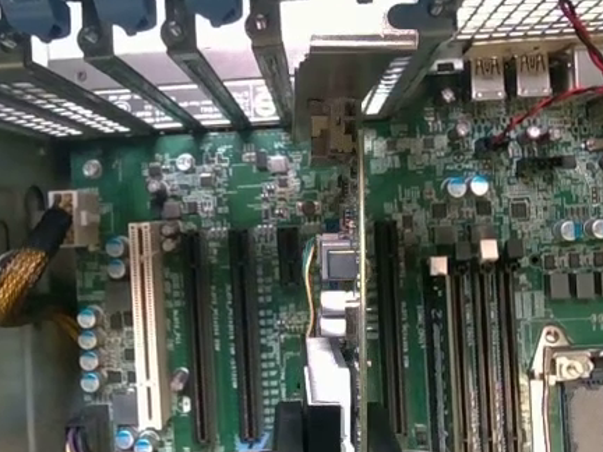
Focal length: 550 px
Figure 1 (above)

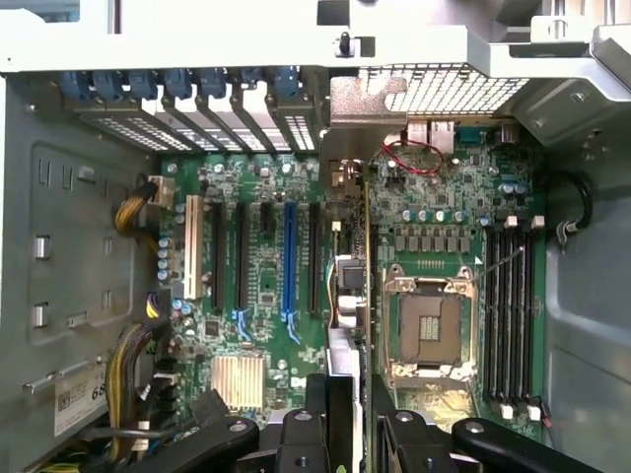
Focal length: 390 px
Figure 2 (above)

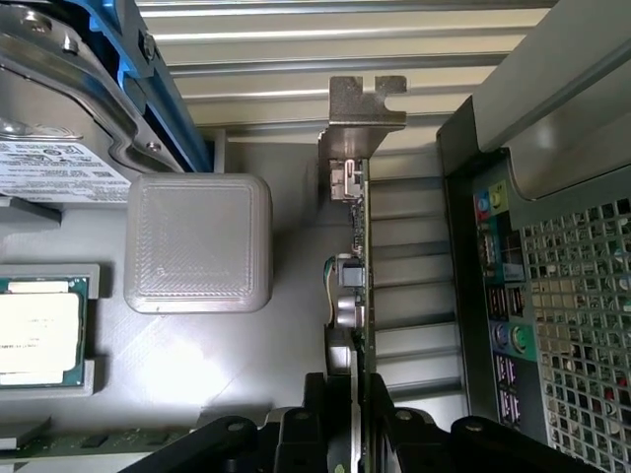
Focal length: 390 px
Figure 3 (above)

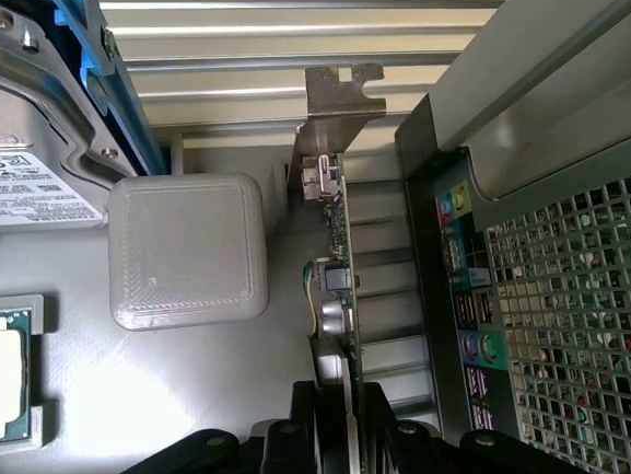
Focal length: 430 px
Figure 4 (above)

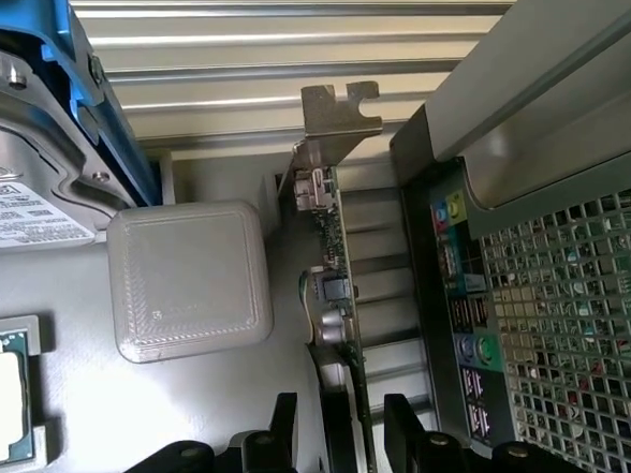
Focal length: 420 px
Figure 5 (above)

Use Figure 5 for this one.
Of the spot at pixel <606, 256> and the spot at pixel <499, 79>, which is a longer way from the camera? Of the spot at pixel <606, 256> and the spot at pixel <499, 79>, the more distant from the viewpoint is the spot at pixel <499, 79>.
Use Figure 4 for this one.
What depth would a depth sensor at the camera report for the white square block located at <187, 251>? The camera is separated from the white square block located at <187, 251> by 3.1in.
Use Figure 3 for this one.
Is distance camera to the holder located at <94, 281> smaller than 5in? No.
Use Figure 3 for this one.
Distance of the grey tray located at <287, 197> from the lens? The grey tray located at <287, 197> has a depth from the camera of 8.6in.
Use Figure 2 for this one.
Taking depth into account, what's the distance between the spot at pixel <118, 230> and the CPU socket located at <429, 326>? A string stretched from the spot at pixel <118, 230> to the CPU socket located at <429, 326> would measure 9.8in.
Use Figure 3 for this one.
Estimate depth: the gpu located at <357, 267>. The range from the camera to the gpu located at <357, 267> is 5.5in.
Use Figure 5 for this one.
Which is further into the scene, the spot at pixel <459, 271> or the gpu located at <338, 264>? Ranking the spot at pixel <459, 271> and the gpu located at <338, 264> by depth, the farther comes out as the spot at pixel <459, 271>.
